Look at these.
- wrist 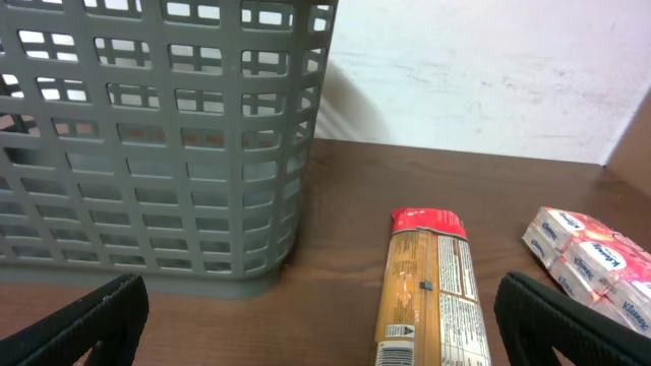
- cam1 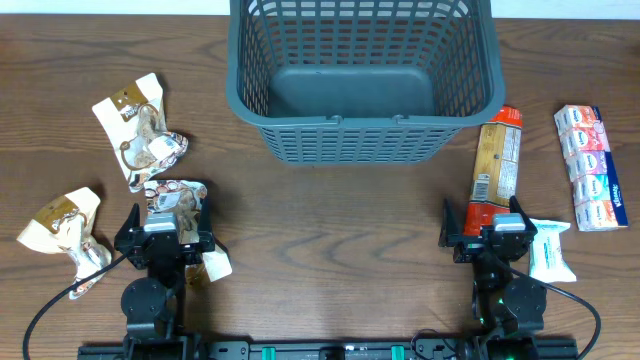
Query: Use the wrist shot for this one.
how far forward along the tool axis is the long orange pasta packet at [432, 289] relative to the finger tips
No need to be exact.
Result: 145 mm
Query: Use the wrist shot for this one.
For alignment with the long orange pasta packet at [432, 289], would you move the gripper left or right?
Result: right
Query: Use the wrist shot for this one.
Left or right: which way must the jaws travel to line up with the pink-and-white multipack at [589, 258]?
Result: right
